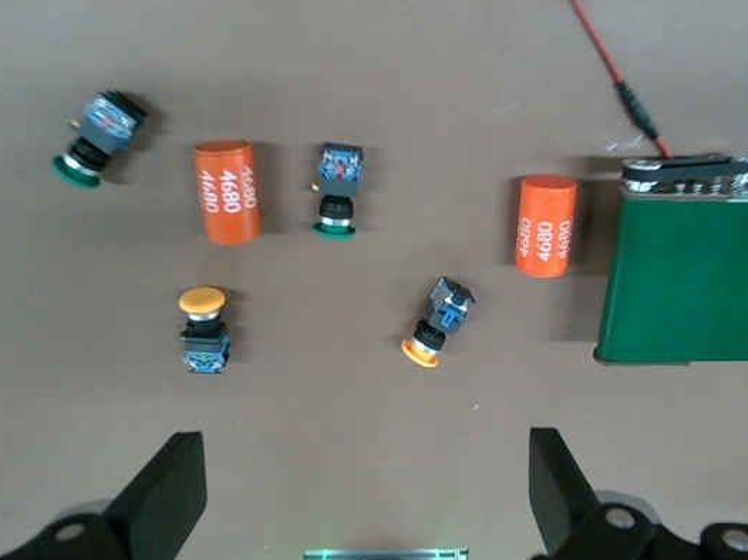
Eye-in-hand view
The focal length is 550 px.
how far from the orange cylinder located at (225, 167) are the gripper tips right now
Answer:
0.324 m.
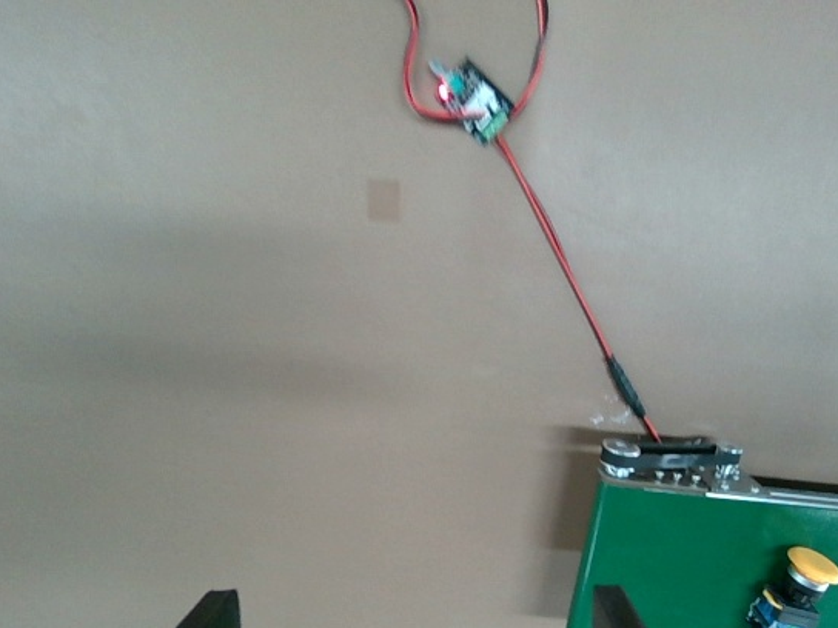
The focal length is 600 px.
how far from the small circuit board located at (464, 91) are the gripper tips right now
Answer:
0.363 m.
